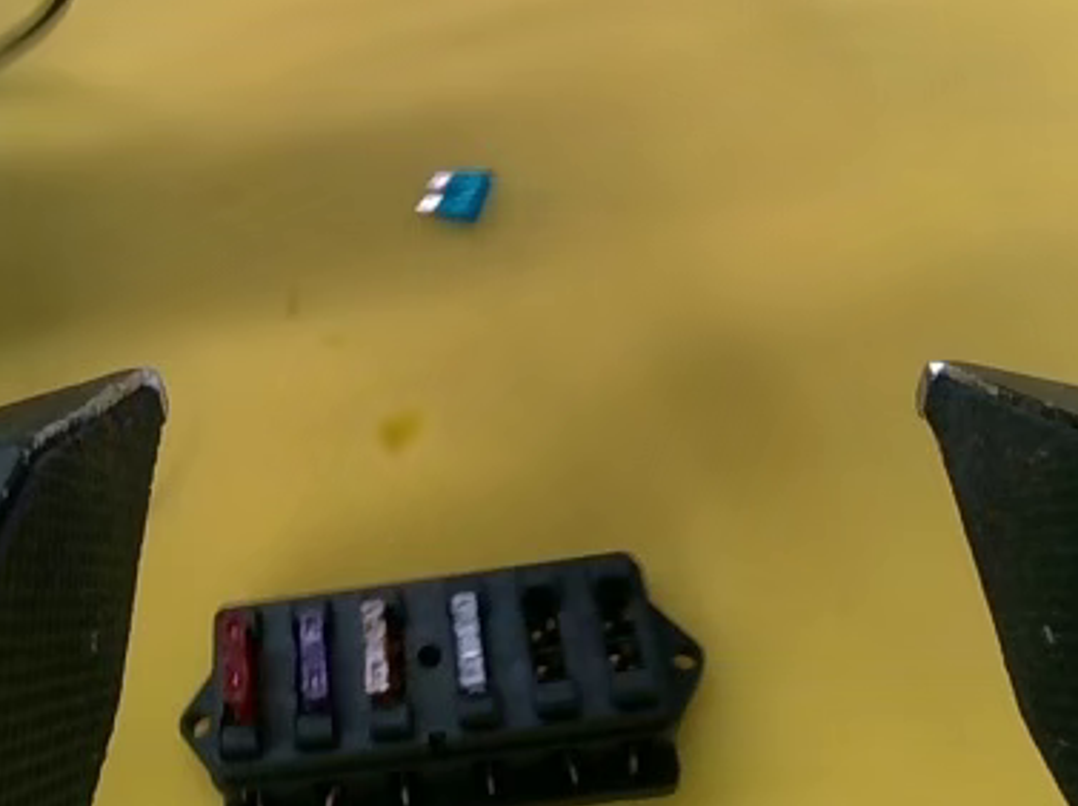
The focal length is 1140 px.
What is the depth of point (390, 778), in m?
0.217
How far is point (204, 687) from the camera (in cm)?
23.5
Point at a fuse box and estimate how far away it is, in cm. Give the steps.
Position in the image: (453, 695)
Edges: (181, 731), (703, 664)
Span in pixels = √((703 - 181)² + (731 - 664)²) = 526 px
True span ≈ 10.8 cm
Distance = focal length · true span / span in pixels = 1140 · 10.8 / 526 = 23.4 cm
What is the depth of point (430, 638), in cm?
22.2
